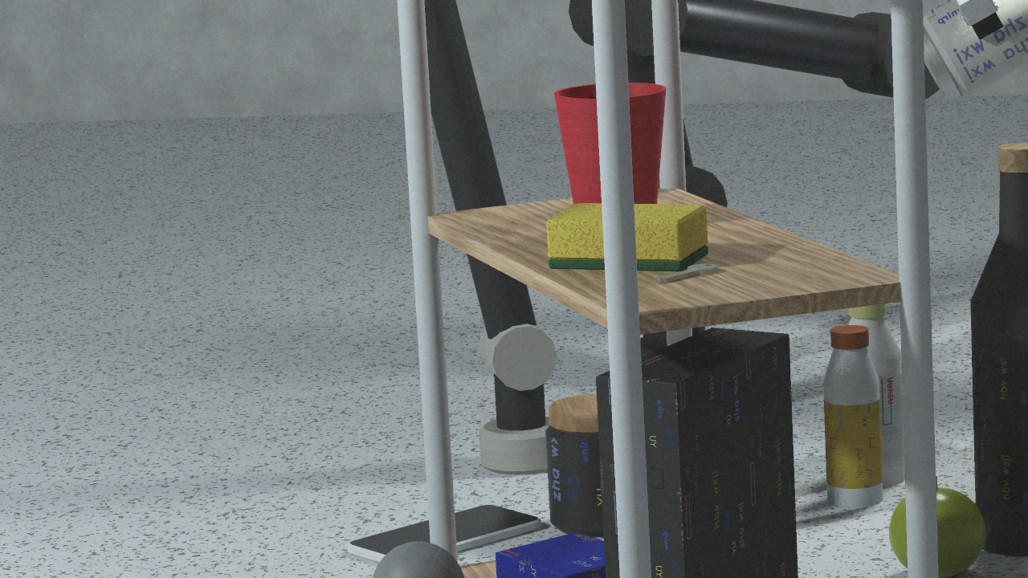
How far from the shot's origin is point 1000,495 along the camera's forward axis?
234.4 centimetres

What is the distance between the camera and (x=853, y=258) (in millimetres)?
2056

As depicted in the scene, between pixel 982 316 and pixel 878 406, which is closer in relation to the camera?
pixel 982 316

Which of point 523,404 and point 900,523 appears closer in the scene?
point 900,523

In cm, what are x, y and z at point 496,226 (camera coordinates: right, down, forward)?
(-1.2, -4.4, 223.7)

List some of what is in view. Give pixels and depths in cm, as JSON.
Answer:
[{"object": "key", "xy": [690, 272], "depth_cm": 202.6}, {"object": "bottle", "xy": [852, 421], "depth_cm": 248.7}]

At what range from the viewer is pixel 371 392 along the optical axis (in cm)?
297.6

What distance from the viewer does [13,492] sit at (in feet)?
8.81

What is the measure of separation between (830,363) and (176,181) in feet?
6.18

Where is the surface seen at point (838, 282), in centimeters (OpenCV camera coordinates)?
(20.3, -0.4, 198.4)

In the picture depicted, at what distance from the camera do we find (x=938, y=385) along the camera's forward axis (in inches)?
113.44

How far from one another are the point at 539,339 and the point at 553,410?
7.30 inches

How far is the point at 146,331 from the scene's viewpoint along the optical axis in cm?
330.2

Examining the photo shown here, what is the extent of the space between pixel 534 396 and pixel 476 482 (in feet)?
0.29

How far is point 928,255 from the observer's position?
1.97 m

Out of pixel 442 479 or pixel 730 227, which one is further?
pixel 442 479

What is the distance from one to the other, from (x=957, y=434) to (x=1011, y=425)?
379 millimetres

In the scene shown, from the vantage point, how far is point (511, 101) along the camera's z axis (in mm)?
4722
